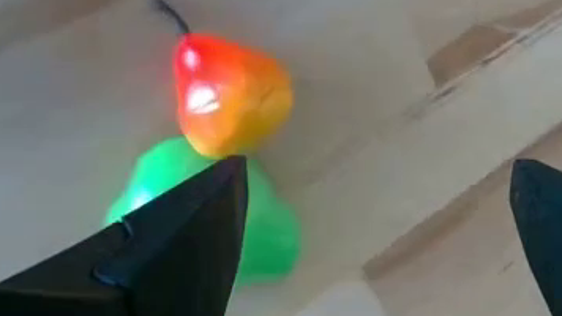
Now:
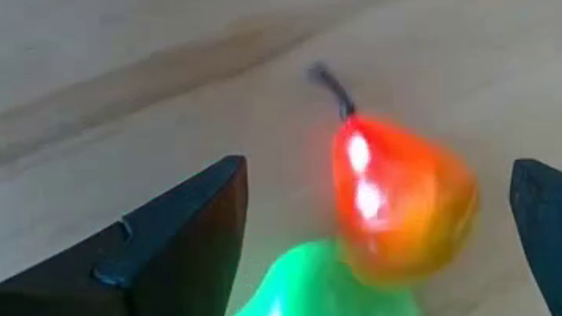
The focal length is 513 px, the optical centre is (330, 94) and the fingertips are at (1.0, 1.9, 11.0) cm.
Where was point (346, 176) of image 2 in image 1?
[182, 79]
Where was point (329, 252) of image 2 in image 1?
[183, 144]
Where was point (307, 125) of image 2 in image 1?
[153, 45]
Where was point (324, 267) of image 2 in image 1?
[183, 157]
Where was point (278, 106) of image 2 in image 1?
[127, 32]
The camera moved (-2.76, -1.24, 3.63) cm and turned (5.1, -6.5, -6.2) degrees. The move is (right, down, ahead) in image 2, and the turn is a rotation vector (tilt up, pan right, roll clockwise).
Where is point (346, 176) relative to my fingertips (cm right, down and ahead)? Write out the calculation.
In image 1: (182, 79)
Lens distortion: small
With the camera's turn undone = (182, 79) rotated by (-5.1, 6.5, 6.2) degrees = (243, 112)
Disparity in x = 243 − 346 = -103 px
Pixels from centre = 243 − 330 = -87 px
Depth = (focal length × move right − pixels from centre × move ahead) ÷ disparity = (513 × (-2.76) − (-87) × 3.63) ÷ (-103) = (-1415.88 − (-315.81)) ÷ (-103) = -1100.07 ÷ (-103) = 10.7 cm
Right of the camera = (x − centre x) × depth ÷ focal length = (346 − 330) × 10.7 ÷ 513 = 0.3 cm
Down from the camera = (y − centre y) × depth ÷ focal length = (176 − 94) × 10.7 ÷ 513 = 1.7 cm
Offset = (right, down, depth) − fingertips = (0.3, 1.7, 10.7) − (1.0, 1.9, 11.0) = (-0.7, -0.2, -0.3) cm
Between the fingers? yes
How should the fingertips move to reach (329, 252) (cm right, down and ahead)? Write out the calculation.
In image 1: (183, 144)
Lens distortion: small
With the camera's turn undone = (183, 144) rotated by (-5.1, 6.5, 6.2) degrees = (236, 176)
Disparity in x = 236 − 329 = -93 px
Pixels from centre = 236 − 330 = -94 px
Depth = (focal length × move right − pixels from centre × move ahead) ÷ disparity = (513 × (-2.76) − (-94) × 3.63) ÷ (-93) = (-1415.88 − (-341.22)) ÷ (-93) = -1074.66 ÷ (-93) = 11.6 cm
Right of the camera = (x − centre x) × depth ÷ focal length = (329 − 330) × 11.6 ÷ 513 = 0.0 cm
Down from the camera = (y − centre y) × depth ÷ focal length = (252 − 94) × 11.6 ÷ 513 = 3.6 cm
Offset = (right, down, depth) − fingertips = (0.0, 3.6, 11.6) − (1.0, 1.9, 11.0) = (-1.0, 1.7, 0.6) cm
Between the fingers? maybe
